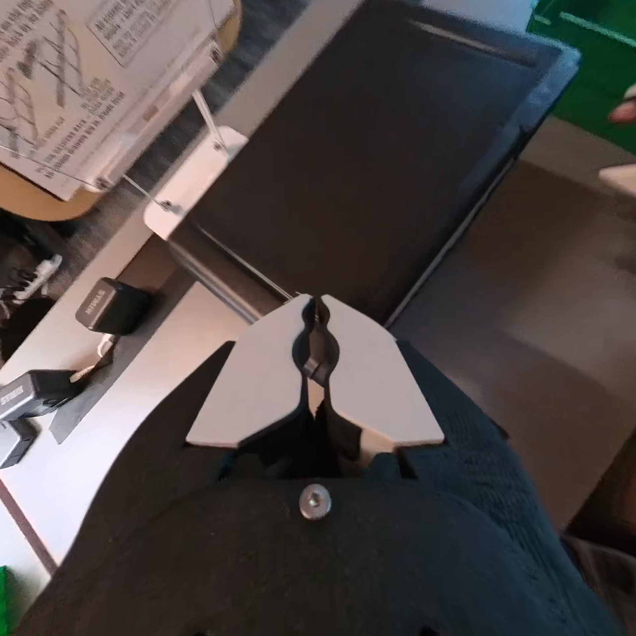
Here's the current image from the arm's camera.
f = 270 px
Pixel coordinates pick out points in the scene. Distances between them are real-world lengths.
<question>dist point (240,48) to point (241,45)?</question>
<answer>approx. 17 mm</answer>
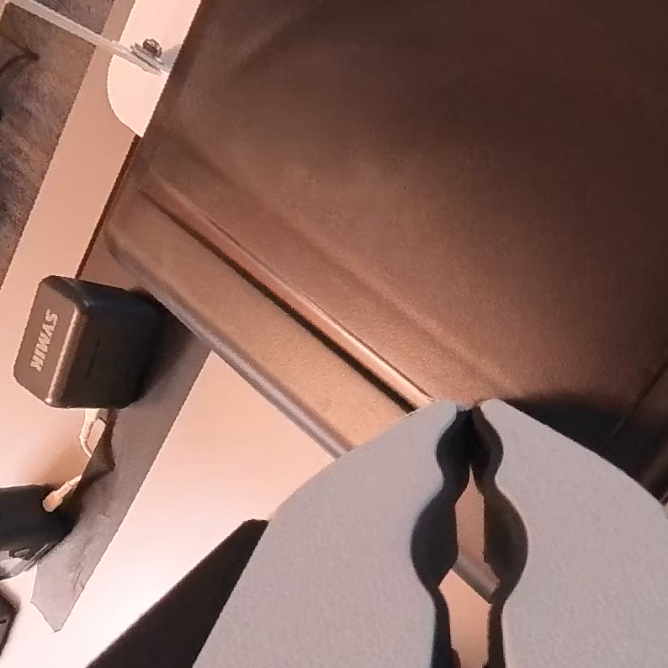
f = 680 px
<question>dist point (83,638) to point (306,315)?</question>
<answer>approx. 465 mm</answer>
